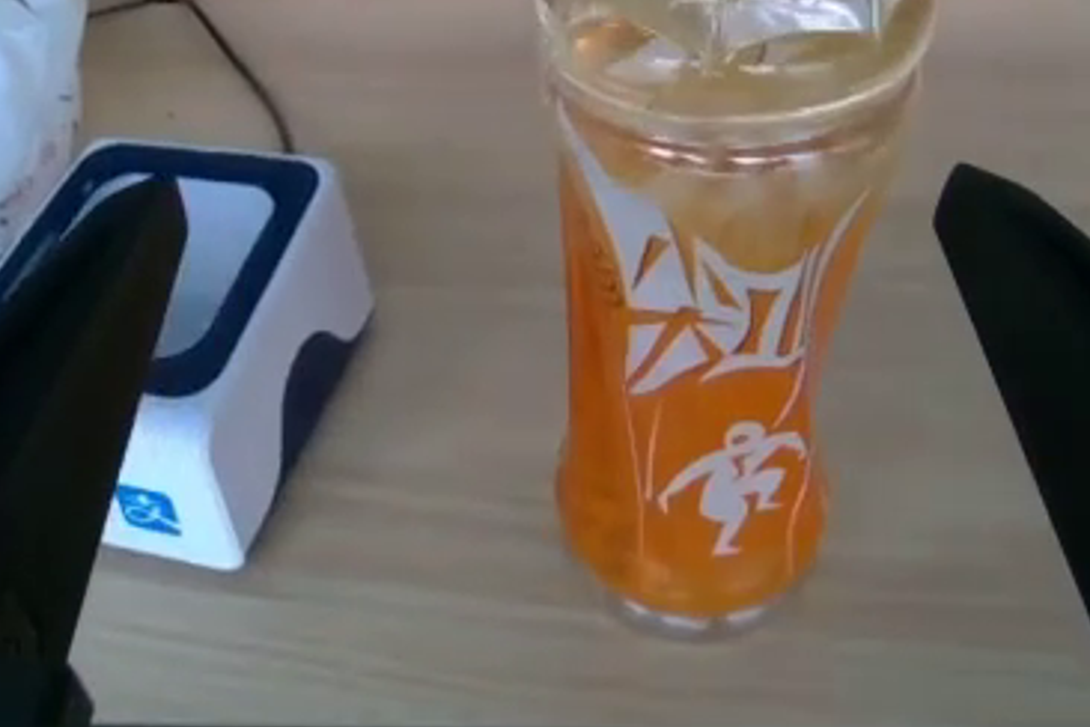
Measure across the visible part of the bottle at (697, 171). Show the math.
True size: about 5.5 cm
Endpoints: (561, 171), (891, 171)
Size in the image = 891 - 561 = 330 px
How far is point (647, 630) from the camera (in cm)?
26.4
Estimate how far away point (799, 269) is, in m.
0.168
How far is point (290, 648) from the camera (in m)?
0.269
